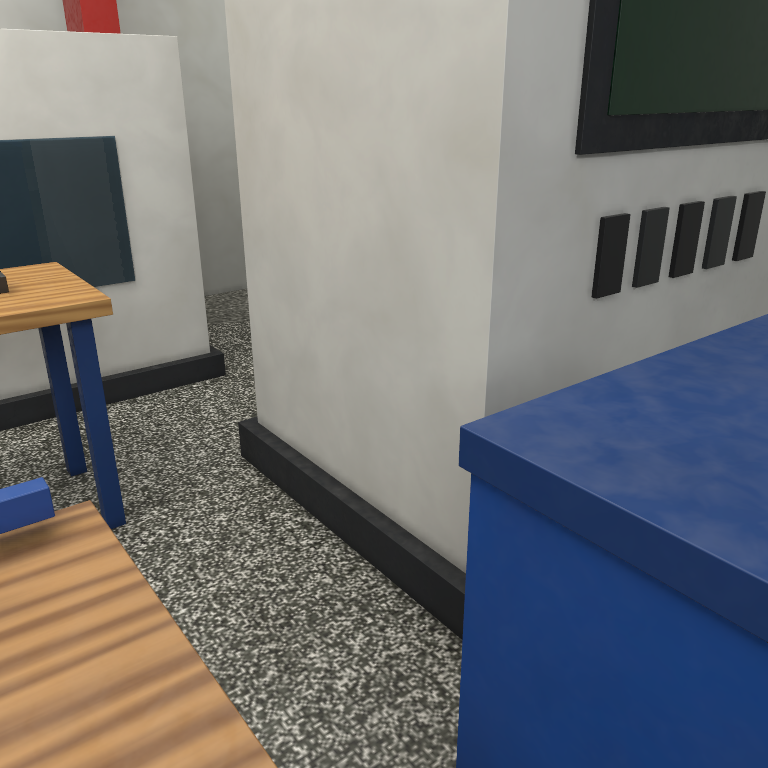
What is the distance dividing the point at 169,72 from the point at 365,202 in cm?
170.1

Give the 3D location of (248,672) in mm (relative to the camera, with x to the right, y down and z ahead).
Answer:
(-336, 716, 1745)

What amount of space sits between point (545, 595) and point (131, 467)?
89.84 inches

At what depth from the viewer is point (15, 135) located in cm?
273.8

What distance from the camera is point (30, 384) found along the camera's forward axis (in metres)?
3.056

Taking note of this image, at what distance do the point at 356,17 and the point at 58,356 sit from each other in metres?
1.549

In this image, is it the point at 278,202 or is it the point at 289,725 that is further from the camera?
the point at 278,202

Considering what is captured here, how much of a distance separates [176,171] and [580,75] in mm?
2157

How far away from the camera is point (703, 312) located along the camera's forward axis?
2.142 metres

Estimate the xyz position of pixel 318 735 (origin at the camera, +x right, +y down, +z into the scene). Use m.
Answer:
(-0.147, 0.787, 1.574)

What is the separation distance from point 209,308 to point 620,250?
3410 mm

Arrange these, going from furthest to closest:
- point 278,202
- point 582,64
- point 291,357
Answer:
1. point 291,357
2. point 278,202
3. point 582,64

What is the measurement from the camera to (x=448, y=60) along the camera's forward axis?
1.481m

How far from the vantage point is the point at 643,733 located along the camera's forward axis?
66.0 cm

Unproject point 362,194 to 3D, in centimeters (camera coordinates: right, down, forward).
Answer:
(-5.6, -49.5, 183.4)

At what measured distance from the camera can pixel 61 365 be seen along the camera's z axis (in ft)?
8.167

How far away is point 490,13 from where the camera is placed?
1364 millimetres

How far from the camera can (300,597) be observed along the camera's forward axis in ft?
6.572

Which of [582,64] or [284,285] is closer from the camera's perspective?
[582,64]

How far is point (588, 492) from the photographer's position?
0.631m

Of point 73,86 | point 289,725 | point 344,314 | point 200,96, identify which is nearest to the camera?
point 289,725

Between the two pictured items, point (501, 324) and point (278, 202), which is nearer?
point (501, 324)

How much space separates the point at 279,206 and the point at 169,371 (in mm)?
1464
